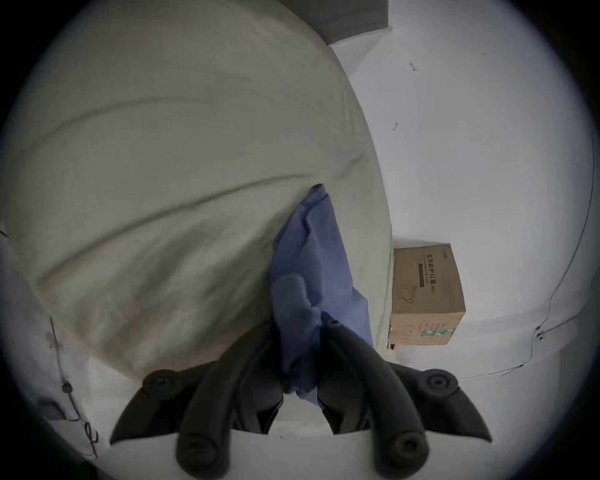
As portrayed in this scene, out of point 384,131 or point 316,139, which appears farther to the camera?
point 384,131

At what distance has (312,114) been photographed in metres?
0.190

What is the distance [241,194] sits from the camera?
0.311ft

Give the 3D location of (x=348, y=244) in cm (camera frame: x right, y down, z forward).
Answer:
(7.2, 0.6, 25.6)

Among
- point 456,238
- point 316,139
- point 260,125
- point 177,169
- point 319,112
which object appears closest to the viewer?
point 177,169

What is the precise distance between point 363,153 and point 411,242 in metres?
1.068

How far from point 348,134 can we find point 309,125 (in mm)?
226

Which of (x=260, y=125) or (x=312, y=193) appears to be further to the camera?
(x=312, y=193)

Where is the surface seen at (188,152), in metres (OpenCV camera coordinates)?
(-0.051, -0.041, 0.065)

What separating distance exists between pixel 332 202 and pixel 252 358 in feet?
0.614

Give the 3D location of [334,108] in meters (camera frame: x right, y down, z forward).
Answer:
(0.069, -0.266, 0.288)

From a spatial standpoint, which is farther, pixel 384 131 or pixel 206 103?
pixel 384 131

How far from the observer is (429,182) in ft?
2.942

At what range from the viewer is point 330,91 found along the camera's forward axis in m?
0.292

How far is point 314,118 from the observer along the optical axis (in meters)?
0.194

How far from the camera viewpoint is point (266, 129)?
4.47 inches

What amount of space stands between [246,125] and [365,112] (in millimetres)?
1046

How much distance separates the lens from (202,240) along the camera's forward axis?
73 mm

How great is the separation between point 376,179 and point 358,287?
1.770 ft

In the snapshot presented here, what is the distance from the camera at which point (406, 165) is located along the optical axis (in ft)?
2.967

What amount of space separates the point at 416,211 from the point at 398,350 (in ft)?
4.028

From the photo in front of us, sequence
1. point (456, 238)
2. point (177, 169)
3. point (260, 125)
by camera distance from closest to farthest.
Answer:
point (177, 169) < point (260, 125) < point (456, 238)

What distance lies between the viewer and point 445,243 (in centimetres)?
109.6
